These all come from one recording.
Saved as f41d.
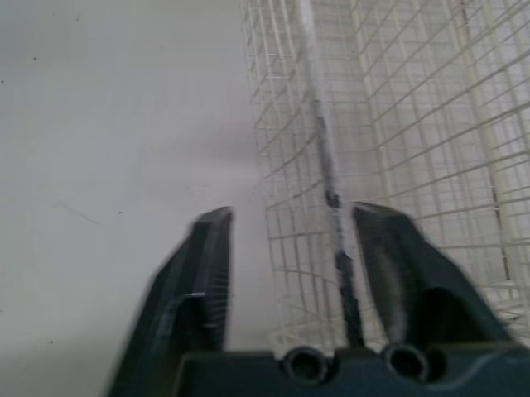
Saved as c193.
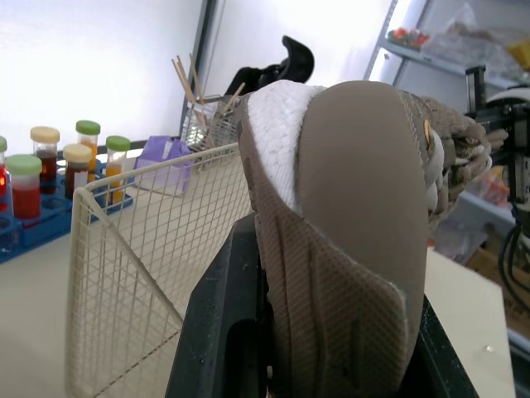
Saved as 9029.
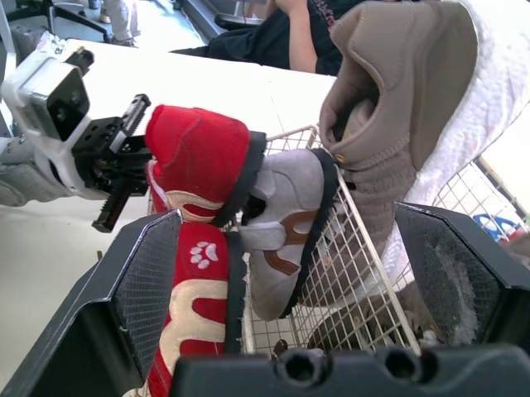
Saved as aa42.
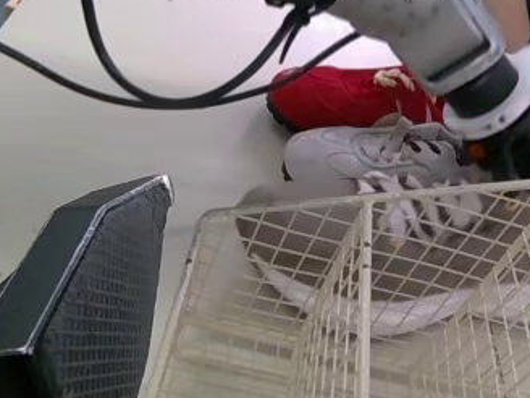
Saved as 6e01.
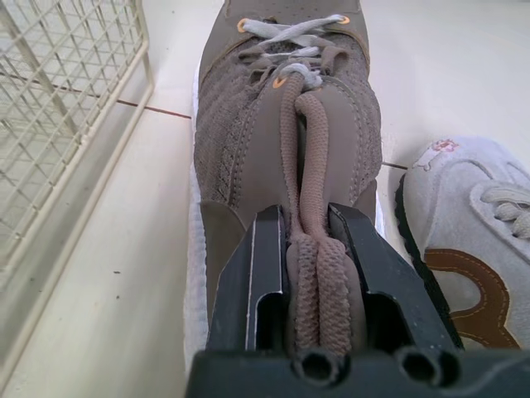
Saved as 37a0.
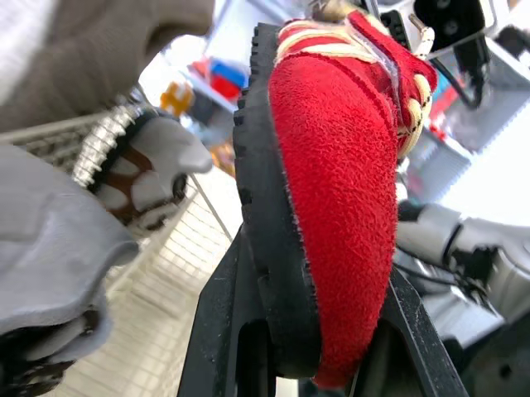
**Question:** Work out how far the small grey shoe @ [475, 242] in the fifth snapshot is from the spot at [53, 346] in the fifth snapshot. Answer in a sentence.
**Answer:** The distance is about 8.1 inches.

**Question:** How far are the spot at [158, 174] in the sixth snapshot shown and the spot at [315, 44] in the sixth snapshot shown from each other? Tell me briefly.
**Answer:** Roughly 7.0 inches in a straight line.

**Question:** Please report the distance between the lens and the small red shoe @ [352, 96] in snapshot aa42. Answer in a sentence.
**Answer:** It's roughly 18.5 inches from the lens.

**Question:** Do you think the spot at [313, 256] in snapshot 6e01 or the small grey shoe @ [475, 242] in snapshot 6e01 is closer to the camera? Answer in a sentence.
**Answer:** The nearer one is the spot at [313, 256] in snapshot 6e01.

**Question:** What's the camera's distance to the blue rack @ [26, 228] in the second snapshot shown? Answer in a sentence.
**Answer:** I'd estimate 15.5 inches.

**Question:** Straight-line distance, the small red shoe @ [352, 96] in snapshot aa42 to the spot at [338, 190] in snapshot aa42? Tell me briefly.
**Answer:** Roughly 3.5 inches in a straight line.

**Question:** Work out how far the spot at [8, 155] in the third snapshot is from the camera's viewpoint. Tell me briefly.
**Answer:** Depth: 10.5 inches.

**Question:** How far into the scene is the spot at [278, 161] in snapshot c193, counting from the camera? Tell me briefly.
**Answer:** 2.4 inches.

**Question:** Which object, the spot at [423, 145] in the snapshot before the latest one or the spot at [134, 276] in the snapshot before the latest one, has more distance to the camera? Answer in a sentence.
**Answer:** It would be the spot at [423, 145] in the snapshot before the latest one.

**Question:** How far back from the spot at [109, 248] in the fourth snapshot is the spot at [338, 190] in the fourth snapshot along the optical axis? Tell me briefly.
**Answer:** Close to 13.4 inches.

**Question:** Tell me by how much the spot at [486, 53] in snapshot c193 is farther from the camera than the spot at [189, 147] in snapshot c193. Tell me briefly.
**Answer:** Approximately 21.2 inches.

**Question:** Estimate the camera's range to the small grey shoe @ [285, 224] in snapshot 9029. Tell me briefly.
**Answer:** Somewhere near 9.2 inches.

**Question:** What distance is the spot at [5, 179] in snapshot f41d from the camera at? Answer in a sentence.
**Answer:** I'd say 5.8 inches.

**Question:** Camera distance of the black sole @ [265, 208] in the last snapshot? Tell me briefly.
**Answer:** 2.4 inches.

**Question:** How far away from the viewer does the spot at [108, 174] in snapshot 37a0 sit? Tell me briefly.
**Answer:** Estimated at 9.5 inches.

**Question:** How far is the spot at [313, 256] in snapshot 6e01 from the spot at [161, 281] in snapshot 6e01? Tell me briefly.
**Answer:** ~4.1 inches

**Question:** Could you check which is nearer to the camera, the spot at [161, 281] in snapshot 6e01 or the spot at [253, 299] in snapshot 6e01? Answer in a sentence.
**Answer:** It's the spot at [253, 299] in snapshot 6e01.

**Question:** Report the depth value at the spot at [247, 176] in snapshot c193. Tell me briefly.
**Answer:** About 2.5 inches.

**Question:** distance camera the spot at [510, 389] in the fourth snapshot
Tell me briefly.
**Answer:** Roughly 14.8 inches from the viewpoint.

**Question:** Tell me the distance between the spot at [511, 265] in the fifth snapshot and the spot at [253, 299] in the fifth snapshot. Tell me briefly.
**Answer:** Roughly 6.2 inches.

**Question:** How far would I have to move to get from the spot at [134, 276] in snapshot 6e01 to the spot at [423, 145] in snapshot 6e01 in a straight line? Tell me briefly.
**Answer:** roughly 7.3 inches

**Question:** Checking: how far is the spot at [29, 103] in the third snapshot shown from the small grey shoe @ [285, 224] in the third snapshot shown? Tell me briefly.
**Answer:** roughly 7.1 inches

